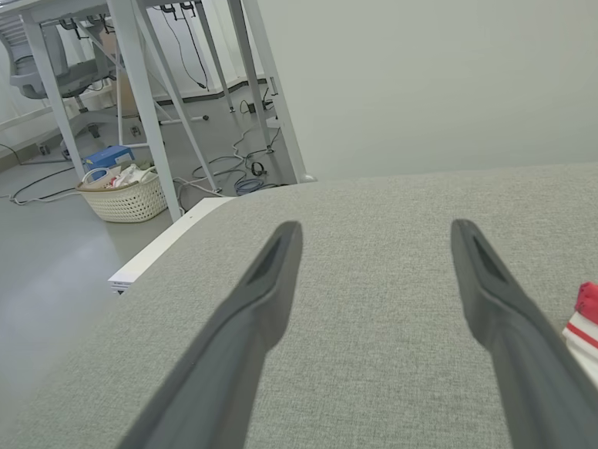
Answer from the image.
(1) Compute the depth of the point at 386,442 in camera coordinates. Answer in a sentence.
Solution: The estimated depth of the point at 386,442 from the camera is 0.203 metres.
(2) Given the point at 394,52 and the point at 55,170, return the one farther from the camera. Answer in a sentence.
Solution: Seen from the camera, of the point at 394,52 and the point at 55,170 the further one is the point at 55,170.
(3) Judging by depth only, is the point at 330,297 nearer to the viewer than the point at 371,116? Return a boolean.
Solution: true
(4) How far are the point at 394,52 and the point at 55,170 from each other? Answer in a sentence.
Solution: From the point at 394,52 to the point at 55,170 it is 2.539 metres.
